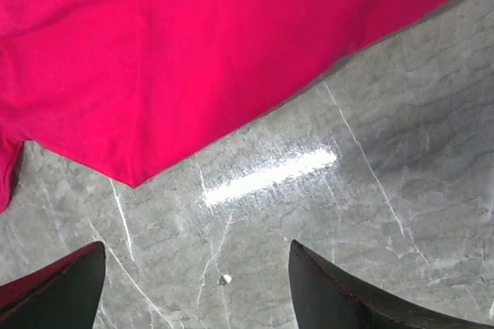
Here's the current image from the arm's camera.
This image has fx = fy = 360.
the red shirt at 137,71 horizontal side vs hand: left
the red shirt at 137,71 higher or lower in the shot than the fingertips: higher
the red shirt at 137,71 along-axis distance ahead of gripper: 4.1 in
